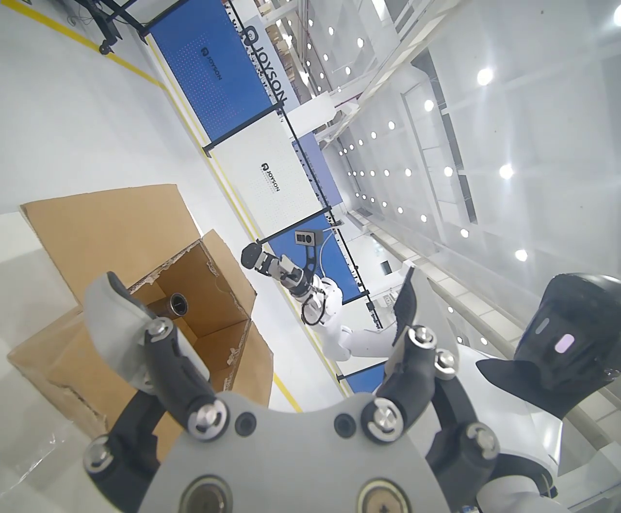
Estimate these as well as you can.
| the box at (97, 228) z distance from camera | 26 centimeters |
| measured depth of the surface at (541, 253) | 421 centimeters |
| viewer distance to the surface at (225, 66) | 255 centimeters |
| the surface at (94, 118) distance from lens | 137 centimeters |
